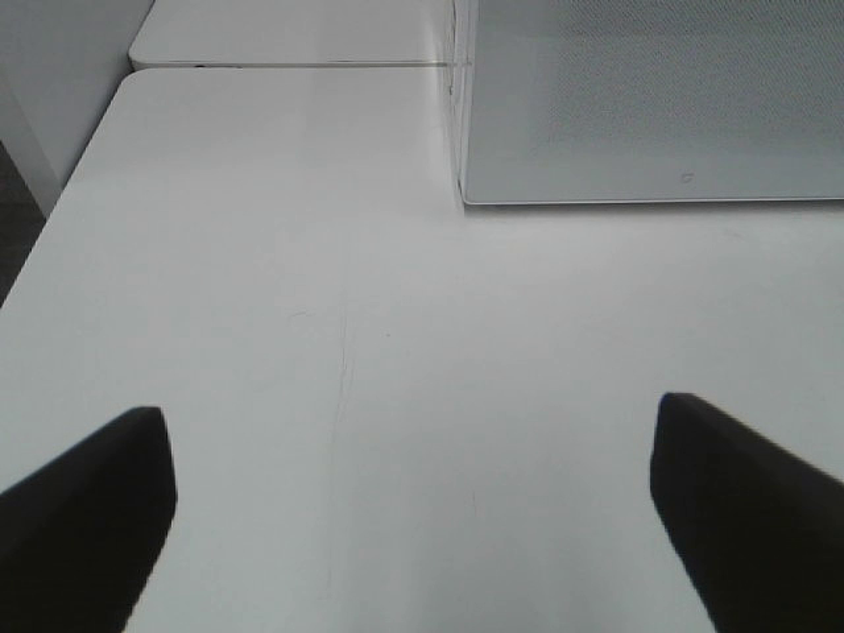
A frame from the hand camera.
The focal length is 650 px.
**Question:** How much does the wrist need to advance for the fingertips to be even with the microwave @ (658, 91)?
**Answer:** around 13.7 inches

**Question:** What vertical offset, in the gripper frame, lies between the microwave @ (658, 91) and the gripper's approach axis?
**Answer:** 1.6 inches up

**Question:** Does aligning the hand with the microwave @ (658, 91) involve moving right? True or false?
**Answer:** true

